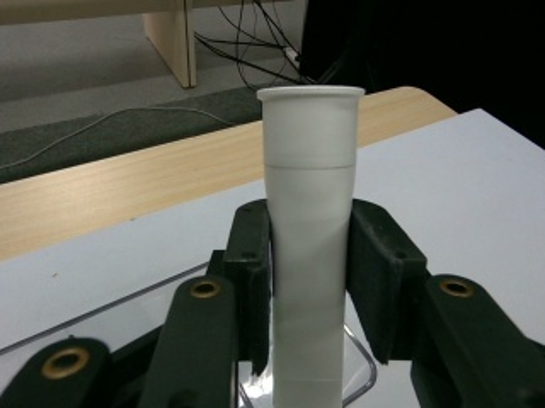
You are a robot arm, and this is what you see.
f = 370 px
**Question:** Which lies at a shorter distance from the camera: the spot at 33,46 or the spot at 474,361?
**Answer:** The spot at 474,361.

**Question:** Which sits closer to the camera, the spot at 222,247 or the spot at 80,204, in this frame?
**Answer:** The spot at 222,247.

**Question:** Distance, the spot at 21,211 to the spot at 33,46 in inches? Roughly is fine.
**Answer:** 74 inches.

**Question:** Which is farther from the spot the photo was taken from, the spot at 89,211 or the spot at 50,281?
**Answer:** The spot at 89,211.

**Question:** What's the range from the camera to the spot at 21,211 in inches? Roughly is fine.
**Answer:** 11 inches.

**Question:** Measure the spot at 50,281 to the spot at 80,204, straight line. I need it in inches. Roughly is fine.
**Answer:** 3 inches.

